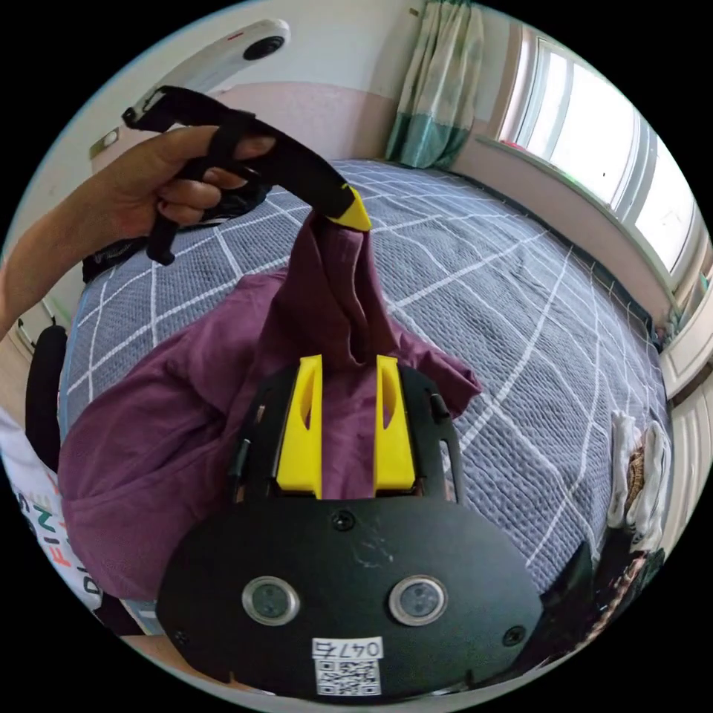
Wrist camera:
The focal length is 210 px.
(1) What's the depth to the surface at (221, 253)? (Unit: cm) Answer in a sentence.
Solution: That's 33.1 cm.
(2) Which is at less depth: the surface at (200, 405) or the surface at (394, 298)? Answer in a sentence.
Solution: The nearer one is the surface at (200, 405).
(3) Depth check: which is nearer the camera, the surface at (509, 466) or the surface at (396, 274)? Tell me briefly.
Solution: Looks like the surface at (509, 466).
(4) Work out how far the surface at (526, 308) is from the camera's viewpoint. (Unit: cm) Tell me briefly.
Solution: Looks like 36.5 cm.
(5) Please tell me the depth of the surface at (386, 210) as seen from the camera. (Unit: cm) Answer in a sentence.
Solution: I'd say 49.8 cm.
